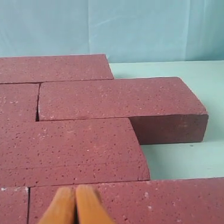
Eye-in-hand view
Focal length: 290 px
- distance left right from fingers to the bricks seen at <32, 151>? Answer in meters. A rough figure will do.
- left by 0.05 meters
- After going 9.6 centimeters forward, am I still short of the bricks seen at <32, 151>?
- yep
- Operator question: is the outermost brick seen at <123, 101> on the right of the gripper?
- yep
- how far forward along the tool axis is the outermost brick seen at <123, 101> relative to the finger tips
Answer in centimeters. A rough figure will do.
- ~31 centimeters
